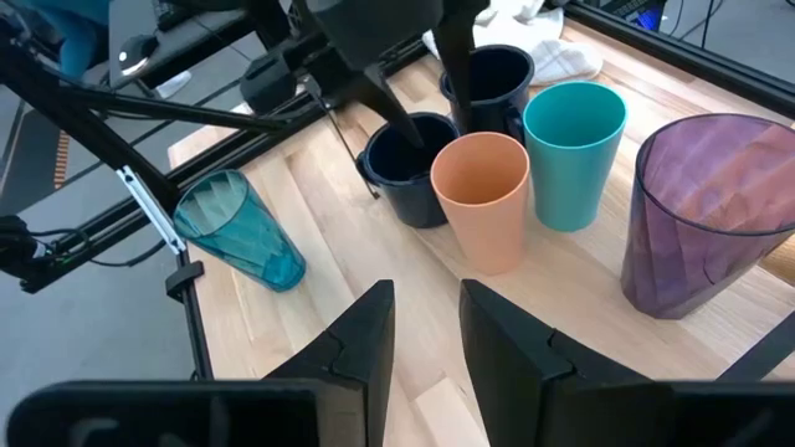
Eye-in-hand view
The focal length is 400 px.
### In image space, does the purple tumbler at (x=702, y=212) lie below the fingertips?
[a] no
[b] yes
a

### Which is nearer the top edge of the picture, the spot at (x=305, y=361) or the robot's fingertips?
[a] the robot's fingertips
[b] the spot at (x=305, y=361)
a

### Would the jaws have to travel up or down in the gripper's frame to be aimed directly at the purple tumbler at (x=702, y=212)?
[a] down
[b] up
a

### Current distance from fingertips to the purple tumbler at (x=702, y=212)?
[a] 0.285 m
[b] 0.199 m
a

